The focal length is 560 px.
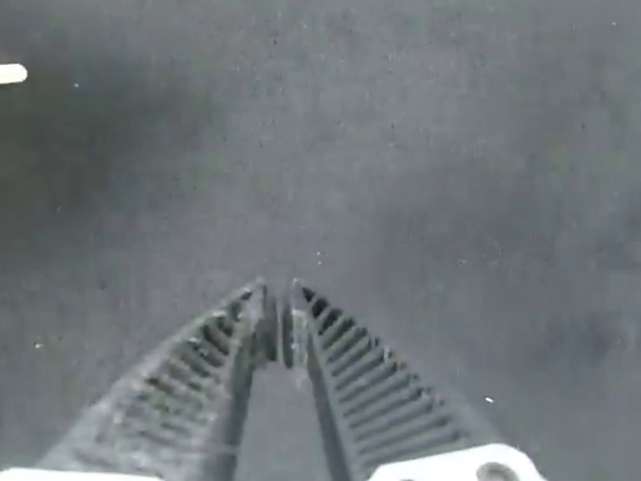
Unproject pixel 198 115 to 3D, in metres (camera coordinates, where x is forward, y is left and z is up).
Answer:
(0.197, 0.042, 0.044)

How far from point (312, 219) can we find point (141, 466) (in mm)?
127

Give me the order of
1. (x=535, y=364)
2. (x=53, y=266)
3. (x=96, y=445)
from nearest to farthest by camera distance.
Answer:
(x=96, y=445) → (x=53, y=266) → (x=535, y=364)

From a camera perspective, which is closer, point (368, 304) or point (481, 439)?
point (481, 439)

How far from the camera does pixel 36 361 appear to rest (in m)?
0.184

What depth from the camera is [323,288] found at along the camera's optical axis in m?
0.199

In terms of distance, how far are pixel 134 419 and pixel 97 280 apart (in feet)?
0.358

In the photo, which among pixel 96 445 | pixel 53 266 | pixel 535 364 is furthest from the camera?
pixel 535 364

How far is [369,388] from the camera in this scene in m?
0.097

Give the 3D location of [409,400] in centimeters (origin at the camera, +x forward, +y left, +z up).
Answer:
(9.4, -1.5, -2.6)

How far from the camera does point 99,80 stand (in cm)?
19.3

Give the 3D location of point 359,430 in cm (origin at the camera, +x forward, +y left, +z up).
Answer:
(8.9, -0.6, -2.9)

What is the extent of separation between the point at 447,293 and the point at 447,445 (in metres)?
0.123

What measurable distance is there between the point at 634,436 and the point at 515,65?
145 mm

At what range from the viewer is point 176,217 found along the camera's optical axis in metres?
0.193

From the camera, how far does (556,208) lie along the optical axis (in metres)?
0.213

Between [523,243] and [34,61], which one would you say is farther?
[523,243]

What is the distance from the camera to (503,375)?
0.206 m

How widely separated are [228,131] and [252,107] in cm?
1.2

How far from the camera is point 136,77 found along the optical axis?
0.638 feet

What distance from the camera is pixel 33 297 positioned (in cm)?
18.5

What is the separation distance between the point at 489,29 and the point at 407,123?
50 mm

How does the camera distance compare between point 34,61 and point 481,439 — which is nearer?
point 481,439
